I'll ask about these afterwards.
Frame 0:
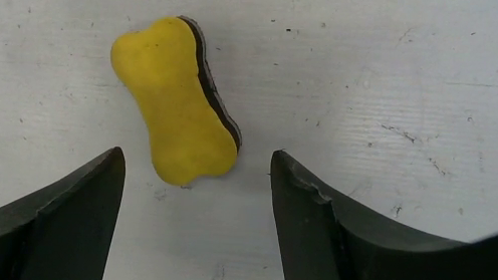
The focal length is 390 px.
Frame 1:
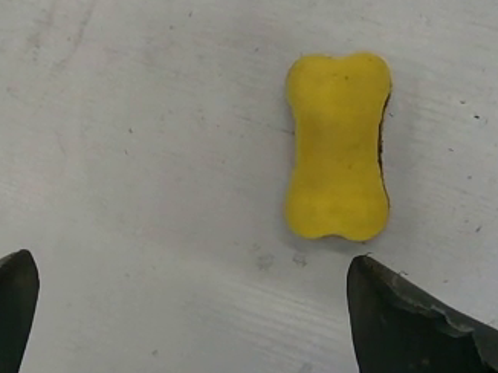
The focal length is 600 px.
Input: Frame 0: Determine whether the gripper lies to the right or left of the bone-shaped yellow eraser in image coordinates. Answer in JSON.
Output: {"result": "right"}
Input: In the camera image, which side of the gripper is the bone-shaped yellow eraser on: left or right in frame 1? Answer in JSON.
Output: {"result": "right"}
